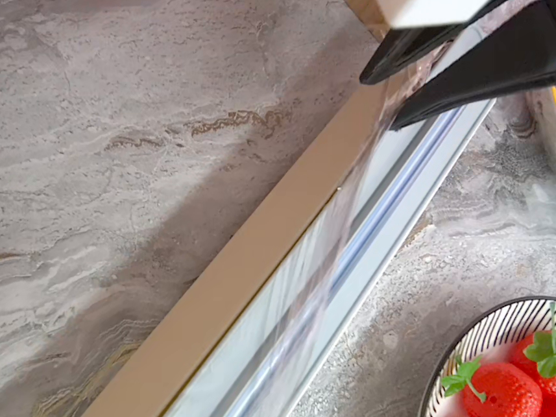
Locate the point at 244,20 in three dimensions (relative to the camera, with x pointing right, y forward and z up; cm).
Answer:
(-2.6, 32.6, 12.2)

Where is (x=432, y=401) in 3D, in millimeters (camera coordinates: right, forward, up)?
(81, 229, -97)

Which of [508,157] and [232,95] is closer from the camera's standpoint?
[232,95]

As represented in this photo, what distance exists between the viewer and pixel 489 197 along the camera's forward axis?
1.122 feet

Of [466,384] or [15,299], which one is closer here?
[15,299]

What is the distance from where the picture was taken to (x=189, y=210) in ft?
0.858

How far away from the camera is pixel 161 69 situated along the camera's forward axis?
0.289 m

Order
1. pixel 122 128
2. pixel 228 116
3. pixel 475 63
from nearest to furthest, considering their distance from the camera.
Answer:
pixel 475 63 → pixel 122 128 → pixel 228 116

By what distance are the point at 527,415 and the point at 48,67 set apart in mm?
331

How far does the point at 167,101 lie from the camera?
0.283 meters

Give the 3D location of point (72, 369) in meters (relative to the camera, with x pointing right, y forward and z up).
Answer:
(-0.107, 0.209, -0.078)

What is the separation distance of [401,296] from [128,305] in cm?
17.1

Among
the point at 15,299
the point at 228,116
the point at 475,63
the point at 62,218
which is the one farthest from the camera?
the point at 228,116

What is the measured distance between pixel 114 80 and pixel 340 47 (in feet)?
0.548

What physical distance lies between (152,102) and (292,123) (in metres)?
0.094

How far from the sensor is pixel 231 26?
319 millimetres

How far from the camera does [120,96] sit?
27.3cm

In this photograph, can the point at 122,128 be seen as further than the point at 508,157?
No

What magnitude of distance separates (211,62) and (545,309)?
25.7 cm

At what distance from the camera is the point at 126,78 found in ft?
0.915

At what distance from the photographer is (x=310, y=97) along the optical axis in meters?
0.320

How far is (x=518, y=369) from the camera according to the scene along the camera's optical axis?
9.75 inches
